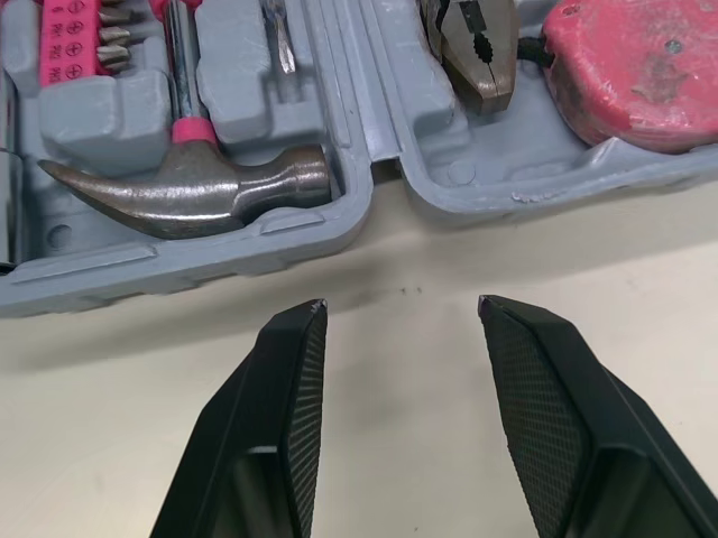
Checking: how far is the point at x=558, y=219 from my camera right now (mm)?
143 millimetres
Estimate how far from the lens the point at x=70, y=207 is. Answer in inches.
5 inches
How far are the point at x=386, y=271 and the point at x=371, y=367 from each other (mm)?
30 millimetres
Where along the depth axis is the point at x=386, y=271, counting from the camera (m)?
0.14 metres
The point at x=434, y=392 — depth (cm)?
13 centimetres
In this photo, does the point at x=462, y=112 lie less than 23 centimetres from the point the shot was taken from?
yes
